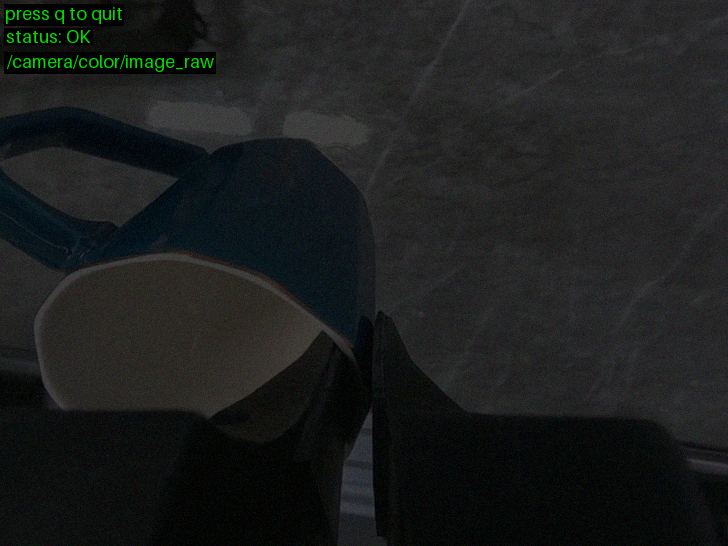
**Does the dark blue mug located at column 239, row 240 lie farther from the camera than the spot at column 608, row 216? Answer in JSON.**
{"answer": false}

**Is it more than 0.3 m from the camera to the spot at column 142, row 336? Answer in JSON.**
{"answer": false}

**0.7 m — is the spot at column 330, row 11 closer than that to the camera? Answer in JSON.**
{"answer": true}

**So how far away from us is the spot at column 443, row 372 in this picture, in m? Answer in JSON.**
{"answer_m": 0.385}

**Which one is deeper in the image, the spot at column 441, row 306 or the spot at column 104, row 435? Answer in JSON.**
{"answer": "spot at column 441, row 306"}

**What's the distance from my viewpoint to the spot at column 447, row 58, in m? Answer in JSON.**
{"answer_m": 0.356}

